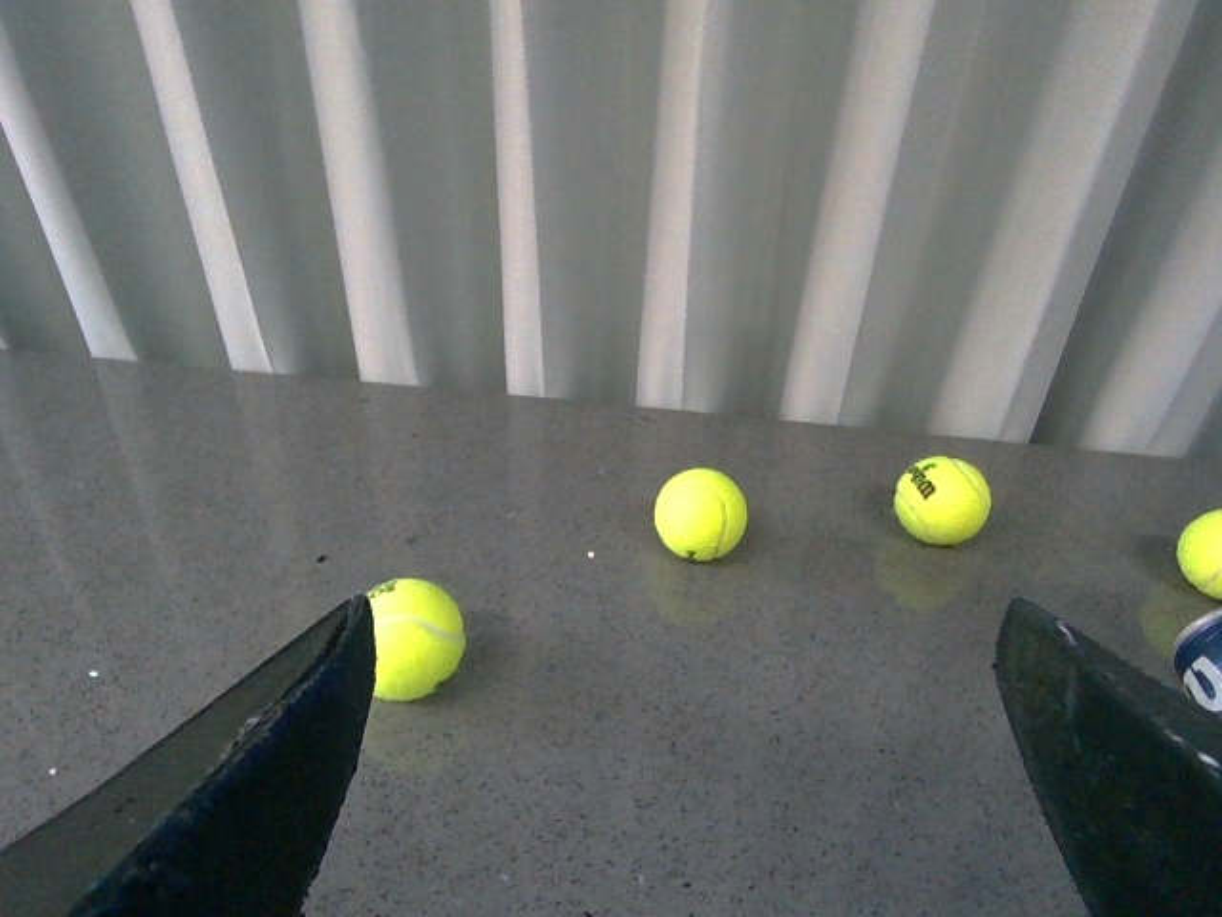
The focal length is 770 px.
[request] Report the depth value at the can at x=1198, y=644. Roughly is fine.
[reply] 43 cm
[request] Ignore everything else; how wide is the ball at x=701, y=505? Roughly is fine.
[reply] 6 cm
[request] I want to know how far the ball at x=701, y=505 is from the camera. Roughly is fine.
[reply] 53 cm
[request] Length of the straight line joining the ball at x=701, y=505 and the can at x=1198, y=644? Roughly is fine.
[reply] 30 cm
